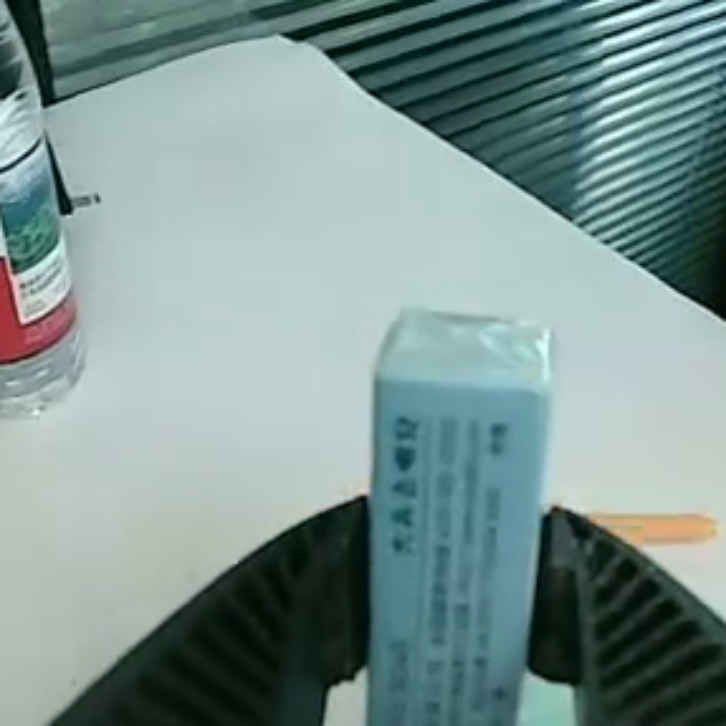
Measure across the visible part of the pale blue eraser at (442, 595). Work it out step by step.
Physical size: about 1.8 cm
Opposite edges: (369, 594), (531, 598)
Size in the image = sqrt((531 - 369)^2 + (598 - 594)^2) = 162 px
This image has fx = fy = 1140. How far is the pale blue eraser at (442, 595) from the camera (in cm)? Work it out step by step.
Distance = focal length * physical size / size in the image = 1140 * 1.8 / 162 = 12.7 cm
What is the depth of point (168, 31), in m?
0.79
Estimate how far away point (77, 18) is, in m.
0.74
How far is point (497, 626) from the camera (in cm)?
12.9
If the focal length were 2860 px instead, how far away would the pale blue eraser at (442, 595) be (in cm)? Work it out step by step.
Distance = focal length * physical size / size in the image = 2860 * 1.8 / 162 = 31.8 cm
